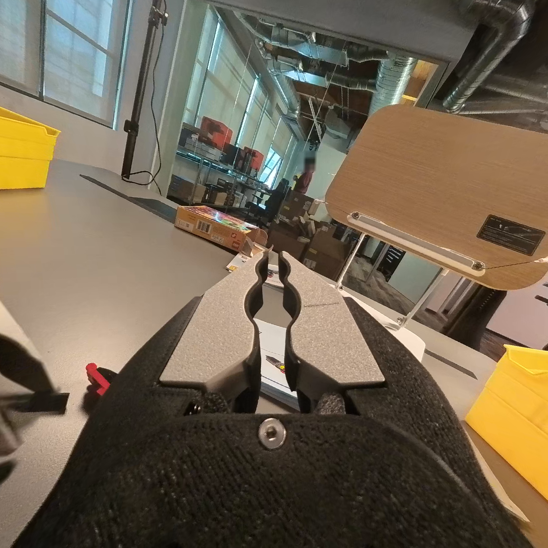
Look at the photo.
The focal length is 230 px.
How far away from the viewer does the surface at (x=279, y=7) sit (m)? 2.36 metres
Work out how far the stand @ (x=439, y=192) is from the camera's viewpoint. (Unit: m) 0.38 metres
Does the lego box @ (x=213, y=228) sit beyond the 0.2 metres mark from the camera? yep
